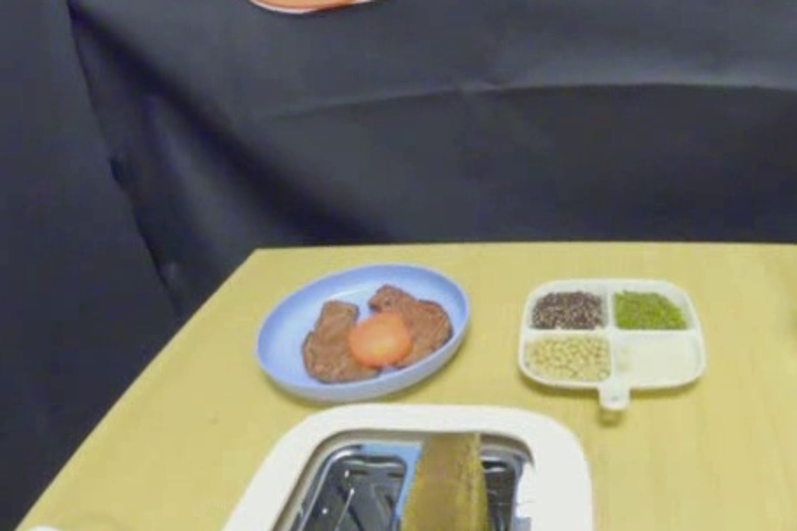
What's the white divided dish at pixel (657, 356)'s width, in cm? 16.8 cm
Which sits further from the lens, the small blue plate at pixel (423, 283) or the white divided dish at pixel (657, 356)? The small blue plate
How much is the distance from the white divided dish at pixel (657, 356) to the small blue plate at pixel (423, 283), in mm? 262 mm
